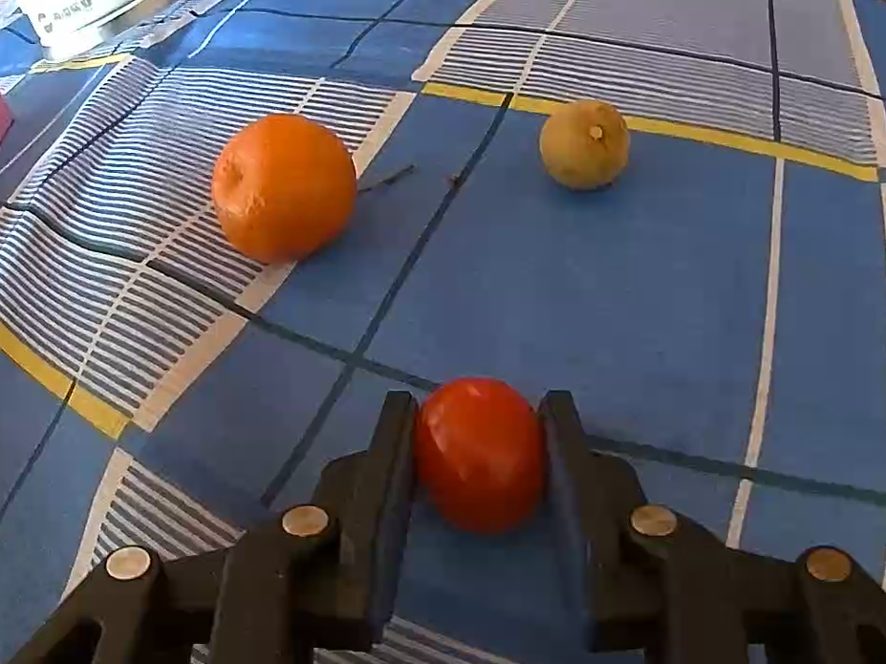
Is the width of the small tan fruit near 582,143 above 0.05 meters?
no
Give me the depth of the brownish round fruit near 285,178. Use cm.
I'd estimate 14.3 centimeters.
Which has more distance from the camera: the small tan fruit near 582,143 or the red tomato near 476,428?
I think the small tan fruit.
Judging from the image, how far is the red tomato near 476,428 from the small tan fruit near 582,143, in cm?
approx 8.7 centimeters
